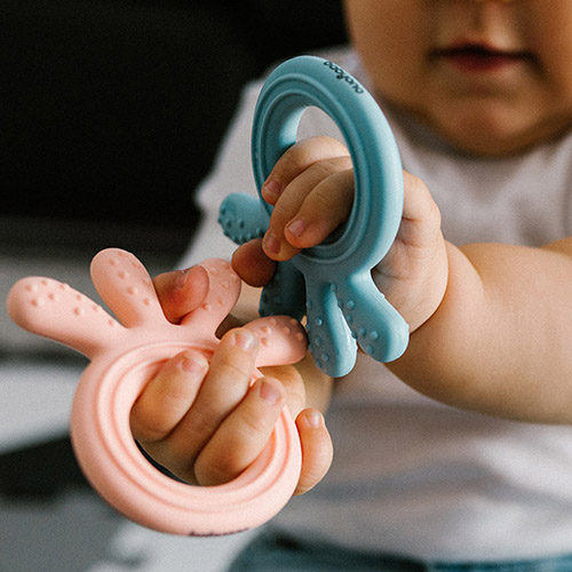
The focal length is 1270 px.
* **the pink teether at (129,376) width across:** 2.8 inches
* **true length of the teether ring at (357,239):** 3.7 inches
